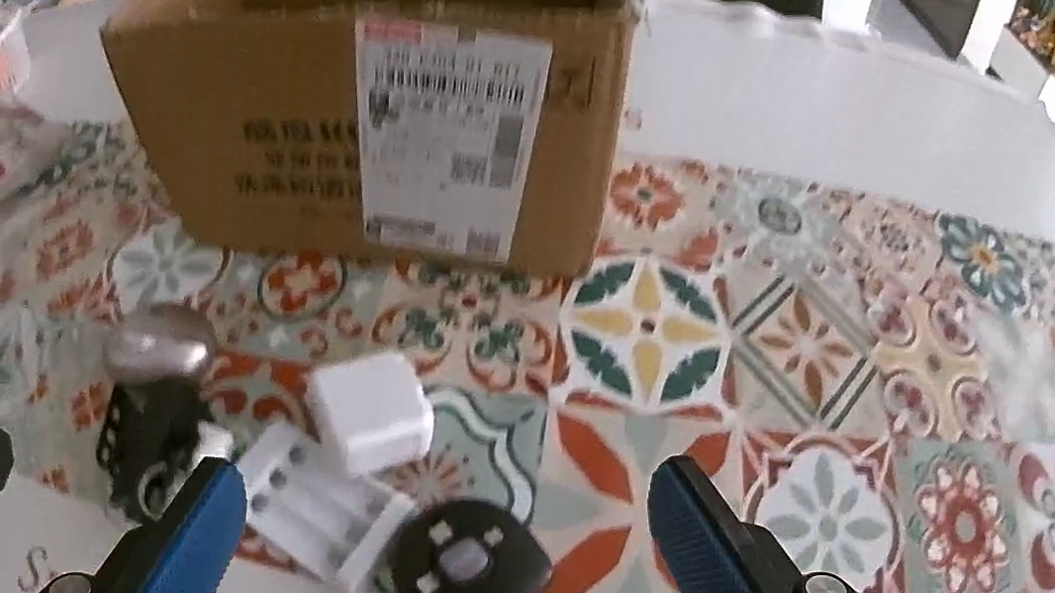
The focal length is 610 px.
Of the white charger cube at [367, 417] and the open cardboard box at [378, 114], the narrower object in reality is the white charger cube.
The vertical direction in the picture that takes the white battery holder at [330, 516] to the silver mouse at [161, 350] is up.
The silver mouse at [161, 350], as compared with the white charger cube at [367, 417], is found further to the left in the image.
